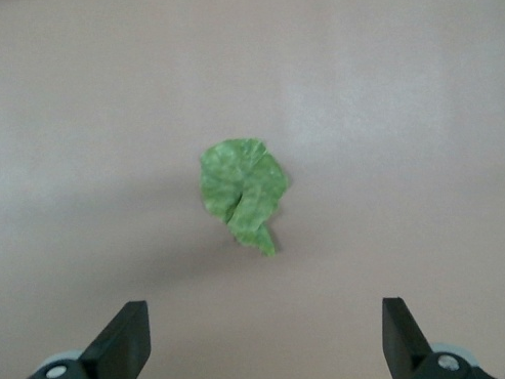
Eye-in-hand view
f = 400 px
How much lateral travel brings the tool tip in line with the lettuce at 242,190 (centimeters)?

4.8 to the left

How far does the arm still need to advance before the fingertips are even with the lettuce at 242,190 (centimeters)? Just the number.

32.0

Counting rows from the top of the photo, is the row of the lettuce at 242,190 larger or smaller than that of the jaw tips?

smaller

